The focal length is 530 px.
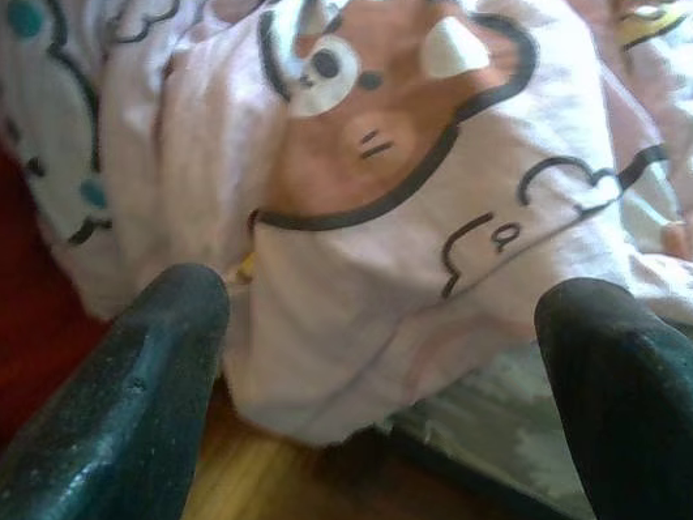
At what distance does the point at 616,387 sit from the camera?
0.244 feet

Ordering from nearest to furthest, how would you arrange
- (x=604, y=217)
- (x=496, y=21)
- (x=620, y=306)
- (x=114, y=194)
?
(x=620, y=306) < (x=604, y=217) < (x=496, y=21) < (x=114, y=194)

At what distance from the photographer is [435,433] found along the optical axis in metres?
0.480

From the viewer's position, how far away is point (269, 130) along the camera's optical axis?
349mm

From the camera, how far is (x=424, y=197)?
0.294m

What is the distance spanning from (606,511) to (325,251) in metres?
0.242

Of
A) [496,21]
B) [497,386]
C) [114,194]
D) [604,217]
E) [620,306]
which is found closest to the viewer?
[620,306]

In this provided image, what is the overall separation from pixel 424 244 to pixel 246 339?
162mm

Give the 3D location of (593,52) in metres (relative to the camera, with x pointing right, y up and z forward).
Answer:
(0.143, 0.120, 0.307)

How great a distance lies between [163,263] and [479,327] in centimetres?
25.4

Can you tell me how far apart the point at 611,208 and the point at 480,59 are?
0.108 meters

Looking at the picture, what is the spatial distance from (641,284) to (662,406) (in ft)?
0.933

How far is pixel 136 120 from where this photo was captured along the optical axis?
37.7cm

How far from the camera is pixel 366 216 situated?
0.991ft

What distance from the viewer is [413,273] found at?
29.4 centimetres

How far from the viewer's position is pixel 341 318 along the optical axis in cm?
33.0

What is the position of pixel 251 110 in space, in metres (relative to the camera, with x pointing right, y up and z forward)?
(-0.064, 0.100, 0.355)

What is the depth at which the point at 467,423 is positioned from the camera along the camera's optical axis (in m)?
0.427

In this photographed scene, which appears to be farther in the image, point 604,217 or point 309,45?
point 309,45

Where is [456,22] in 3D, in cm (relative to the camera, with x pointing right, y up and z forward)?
(6.4, 13.9, 31.2)

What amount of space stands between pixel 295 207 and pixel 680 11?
0.304m

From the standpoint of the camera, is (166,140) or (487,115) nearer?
(487,115)

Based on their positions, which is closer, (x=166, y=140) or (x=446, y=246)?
(x=446, y=246)
